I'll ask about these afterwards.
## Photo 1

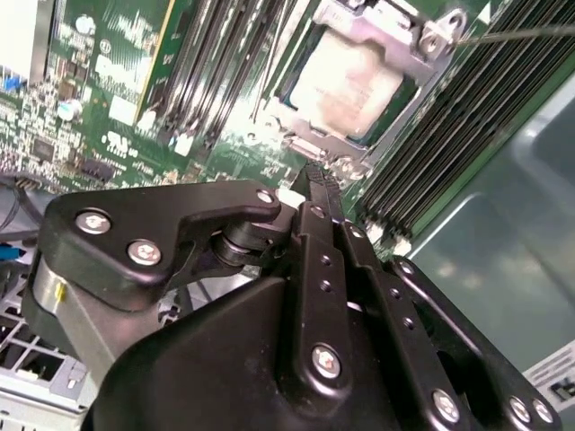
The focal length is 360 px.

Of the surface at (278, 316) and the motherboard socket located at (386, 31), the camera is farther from the motherboard socket located at (386, 31).
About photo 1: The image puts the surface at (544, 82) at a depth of 168 millimeters.
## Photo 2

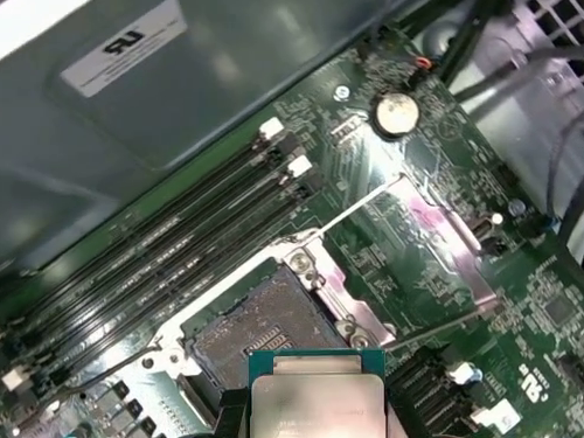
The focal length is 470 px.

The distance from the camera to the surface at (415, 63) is 208 millimeters.
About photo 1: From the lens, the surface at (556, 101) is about 172 millimeters away.
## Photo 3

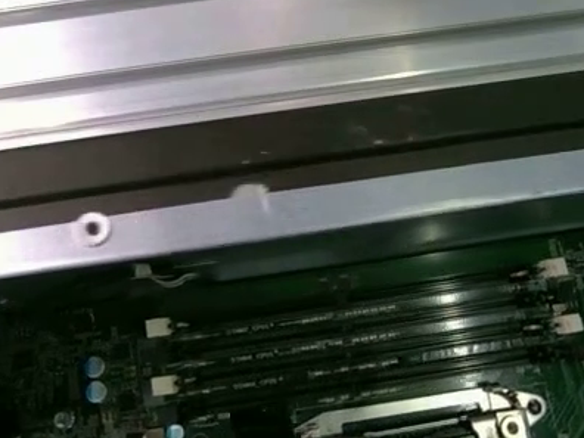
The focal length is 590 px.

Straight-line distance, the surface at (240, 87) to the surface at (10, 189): 197 millimeters.
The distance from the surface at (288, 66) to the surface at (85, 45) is 95 millimeters.
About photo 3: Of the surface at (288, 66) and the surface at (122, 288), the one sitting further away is the surface at (288, 66).
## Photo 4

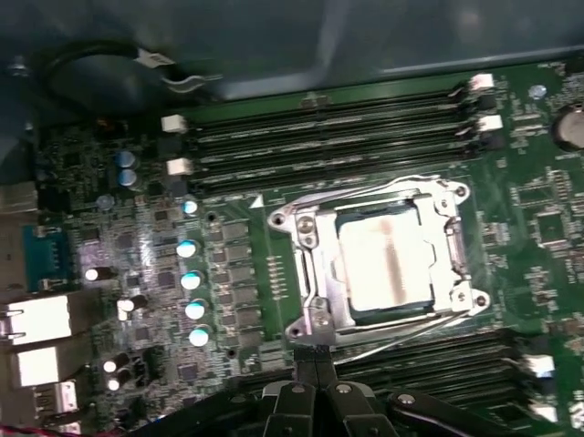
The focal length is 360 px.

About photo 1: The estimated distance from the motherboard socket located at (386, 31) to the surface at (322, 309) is 124 millimeters.
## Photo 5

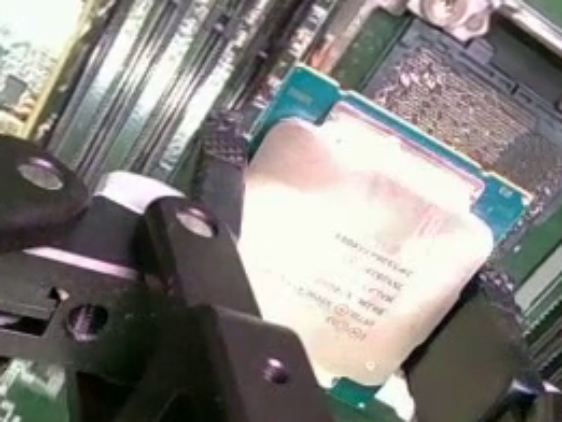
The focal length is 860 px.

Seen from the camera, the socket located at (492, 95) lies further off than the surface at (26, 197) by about 79 millimeters.
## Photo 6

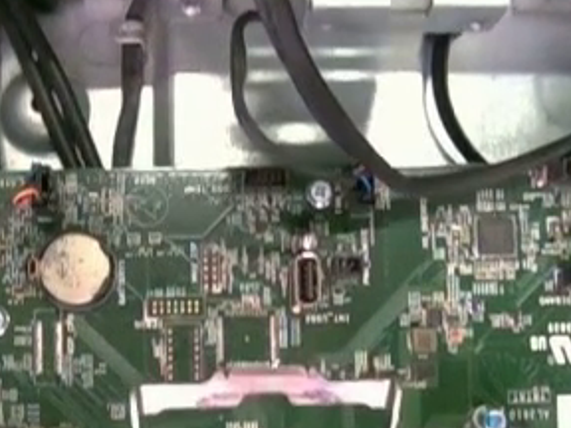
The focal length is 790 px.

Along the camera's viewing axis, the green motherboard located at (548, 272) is 237 millimeters out.
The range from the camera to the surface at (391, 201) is 237 millimeters.
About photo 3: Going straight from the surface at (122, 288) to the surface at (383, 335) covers 100 millimeters.
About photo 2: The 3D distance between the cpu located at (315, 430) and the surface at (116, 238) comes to 122 millimeters.
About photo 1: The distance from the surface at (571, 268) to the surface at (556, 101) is 90 millimeters.
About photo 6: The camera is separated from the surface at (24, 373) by 217 millimeters.
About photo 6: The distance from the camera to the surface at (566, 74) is 264 millimeters.
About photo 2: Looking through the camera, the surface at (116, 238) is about 209 millimeters away.
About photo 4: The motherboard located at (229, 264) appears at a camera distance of 172 millimeters.
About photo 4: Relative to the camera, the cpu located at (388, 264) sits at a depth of 172 millimeters.
